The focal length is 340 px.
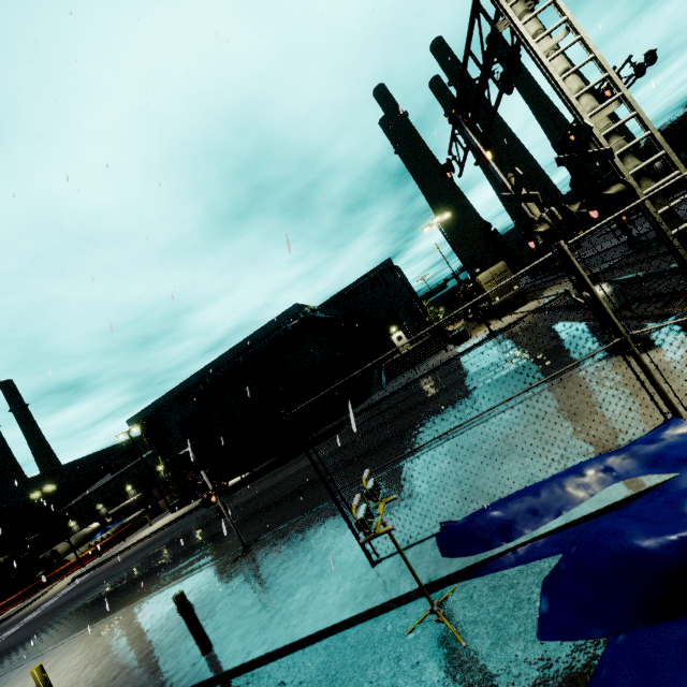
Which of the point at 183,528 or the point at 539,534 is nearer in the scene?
the point at 539,534

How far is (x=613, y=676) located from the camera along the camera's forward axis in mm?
2773

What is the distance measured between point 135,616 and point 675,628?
14.0 meters

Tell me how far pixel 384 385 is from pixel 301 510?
20.2 meters

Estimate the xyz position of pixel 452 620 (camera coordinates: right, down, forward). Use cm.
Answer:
(133, 340, 421)

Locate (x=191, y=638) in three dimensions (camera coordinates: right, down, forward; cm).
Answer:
(-327, 635, 740)

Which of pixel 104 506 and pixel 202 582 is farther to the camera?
pixel 104 506

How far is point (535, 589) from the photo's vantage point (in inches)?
156

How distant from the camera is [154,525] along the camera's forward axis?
3572 cm

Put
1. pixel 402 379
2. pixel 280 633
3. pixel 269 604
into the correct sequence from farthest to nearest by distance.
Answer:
pixel 402 379 → pixel 269 604 → pixel 280 633

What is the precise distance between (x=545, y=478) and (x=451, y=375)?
48.3ft

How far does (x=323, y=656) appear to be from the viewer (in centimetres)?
489

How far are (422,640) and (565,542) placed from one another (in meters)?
2.13

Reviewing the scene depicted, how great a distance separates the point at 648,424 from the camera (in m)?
5.27

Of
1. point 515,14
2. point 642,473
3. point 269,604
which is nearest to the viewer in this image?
point 642,473

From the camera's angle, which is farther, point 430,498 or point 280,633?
point 430,498

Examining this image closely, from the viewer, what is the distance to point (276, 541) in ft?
32.7

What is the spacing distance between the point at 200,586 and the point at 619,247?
133 ft

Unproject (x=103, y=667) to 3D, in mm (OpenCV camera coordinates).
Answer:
(-6068, 8185, 8688)

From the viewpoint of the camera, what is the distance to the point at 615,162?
267 inches

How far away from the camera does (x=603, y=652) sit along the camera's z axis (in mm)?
2973

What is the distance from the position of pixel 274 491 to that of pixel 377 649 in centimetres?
1489

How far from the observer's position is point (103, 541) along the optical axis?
39.8 m
